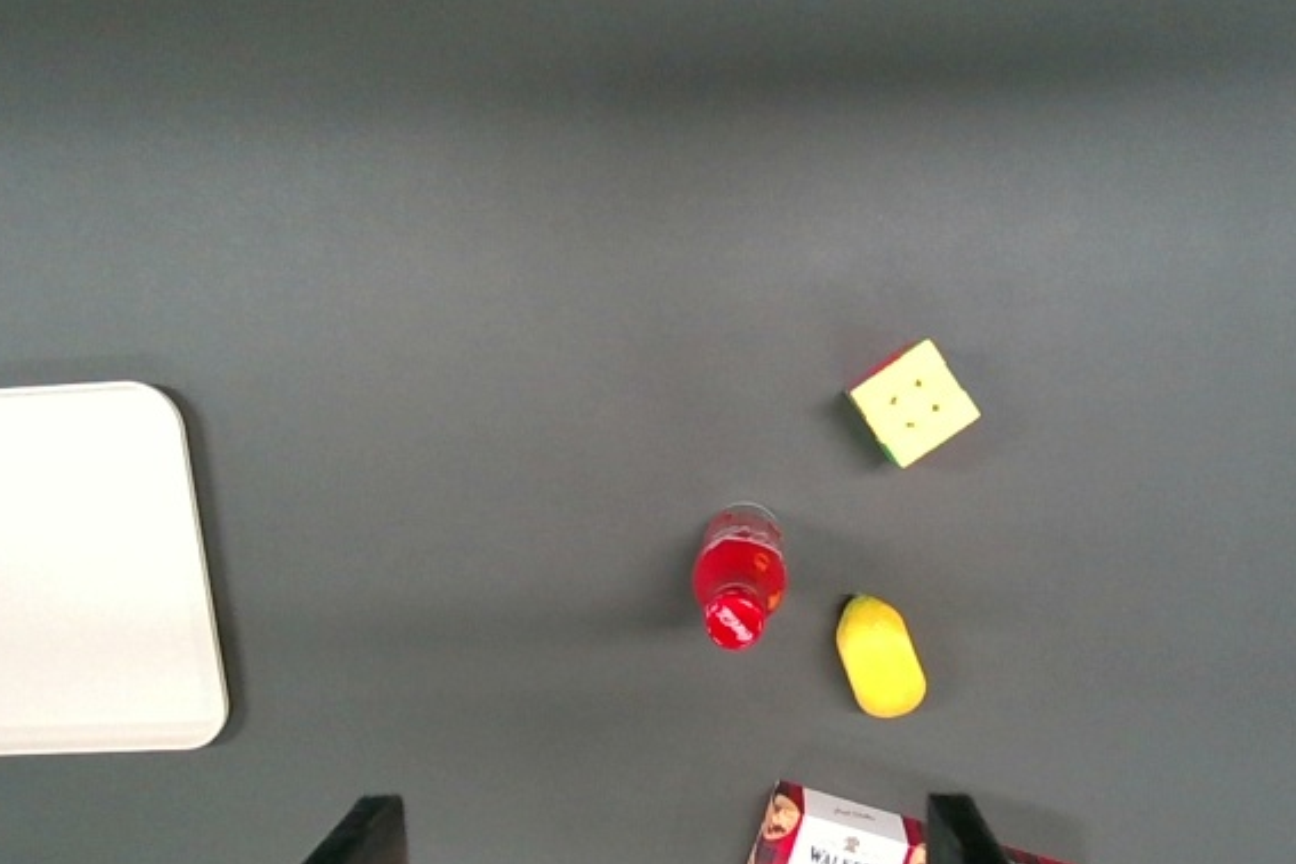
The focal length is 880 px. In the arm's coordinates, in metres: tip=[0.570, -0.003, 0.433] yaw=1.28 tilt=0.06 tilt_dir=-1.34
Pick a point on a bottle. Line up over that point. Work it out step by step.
Bottle: pixel (739, 577)
Where the gripper would land: (735, 483)
Error right in the picture ≈ 0.006 m
Error up in the picture ≈ -0.033 m
Picture right, in the arm's axes = (cos(yaw), sin(yaw)) = (cos(1.28), sin(1.28)) = (0.287, 0.958)
Picture up, in the arm's axes = (-sin(yaw), cos(yaw)) = (-0.958, 0.287)
Move = error right × picture right + error up × picture up = 0.006 × (0.287, 0.958) + (-0.033) × (-0.958, 0.287) = (0.033, -0.004) m
New position = tip + move = (0.570, -0.003) + (0.033, -0.004) = (0.603, -0.007) m
Distance to move = √(0.033² + (-0.004)²) = 0.033 m
Lined up already (within 0.02 m)? 0.033 ≥ 0.02, so no
